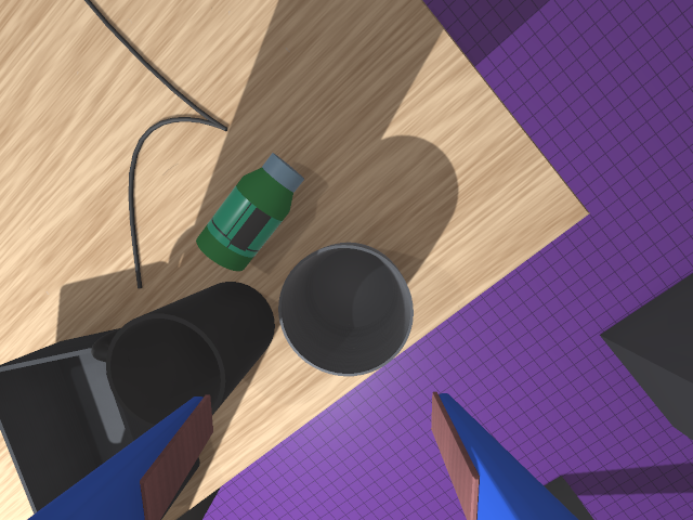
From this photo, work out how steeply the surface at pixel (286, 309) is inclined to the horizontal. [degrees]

88 degrees

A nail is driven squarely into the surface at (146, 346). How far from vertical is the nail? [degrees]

90 degrees

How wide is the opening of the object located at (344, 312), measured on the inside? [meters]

0.082 m

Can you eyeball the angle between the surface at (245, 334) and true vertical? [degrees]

0 degrees

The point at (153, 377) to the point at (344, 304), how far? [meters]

0.150 m

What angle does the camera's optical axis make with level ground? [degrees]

81 degrees

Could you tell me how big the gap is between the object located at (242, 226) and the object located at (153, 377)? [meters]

0.018 m

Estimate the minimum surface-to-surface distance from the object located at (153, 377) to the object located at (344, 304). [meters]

0.033 m

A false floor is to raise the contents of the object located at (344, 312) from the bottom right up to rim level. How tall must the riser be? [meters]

0.066 m

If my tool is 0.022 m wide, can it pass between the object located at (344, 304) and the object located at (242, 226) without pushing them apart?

yep

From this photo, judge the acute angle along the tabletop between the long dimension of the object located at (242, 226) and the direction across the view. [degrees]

50 degrees

